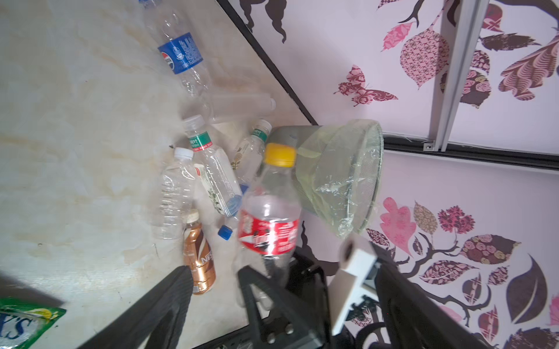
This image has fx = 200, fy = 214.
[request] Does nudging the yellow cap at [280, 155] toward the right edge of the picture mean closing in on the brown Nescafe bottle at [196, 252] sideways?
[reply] no
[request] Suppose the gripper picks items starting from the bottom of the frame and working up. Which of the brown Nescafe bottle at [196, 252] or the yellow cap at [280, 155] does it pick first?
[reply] the brown Nescafe bottle
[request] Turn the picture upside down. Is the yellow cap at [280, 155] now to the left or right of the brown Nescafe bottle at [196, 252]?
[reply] left
